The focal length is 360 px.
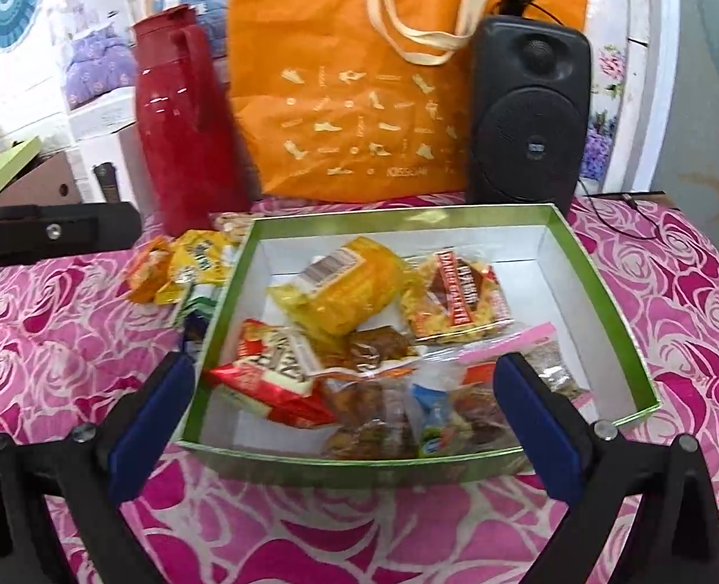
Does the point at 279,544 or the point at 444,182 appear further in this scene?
the point at 444,182

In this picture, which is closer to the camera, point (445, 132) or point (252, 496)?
point (252, 496)

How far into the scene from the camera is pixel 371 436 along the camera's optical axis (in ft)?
0.644

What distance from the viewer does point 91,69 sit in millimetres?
369

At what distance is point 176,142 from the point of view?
0.359 meters

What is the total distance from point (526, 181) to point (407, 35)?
0.183m

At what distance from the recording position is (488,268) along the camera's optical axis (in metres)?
0.278

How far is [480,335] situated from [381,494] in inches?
5.14

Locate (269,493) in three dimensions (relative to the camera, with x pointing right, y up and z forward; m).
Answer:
(-0.056, -0.132, 0.199)

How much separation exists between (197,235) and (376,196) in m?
0.214

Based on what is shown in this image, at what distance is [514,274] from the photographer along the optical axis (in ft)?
1.065

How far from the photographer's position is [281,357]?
21.9 cm

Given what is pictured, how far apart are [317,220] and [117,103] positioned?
0.444 metres

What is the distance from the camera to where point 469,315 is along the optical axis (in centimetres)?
25.7

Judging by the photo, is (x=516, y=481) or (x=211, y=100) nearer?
(x=516, y=481)

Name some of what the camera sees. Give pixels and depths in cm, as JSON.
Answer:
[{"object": "black speaker", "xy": [528, 116], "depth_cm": 26.7}, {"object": "red thermos jug", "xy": [178, 122], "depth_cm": 34.4}, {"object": "yellow packet", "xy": [352, 289], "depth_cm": 23.6}, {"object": "green-rimmed white box", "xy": [612, 307], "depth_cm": 20.5}, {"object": "orange tote bag", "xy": [386, 64], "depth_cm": 32.3}]

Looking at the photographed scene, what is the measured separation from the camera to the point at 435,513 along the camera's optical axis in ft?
0.608

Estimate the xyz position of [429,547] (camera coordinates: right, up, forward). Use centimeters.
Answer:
(4.3, -15.3, 16.8)
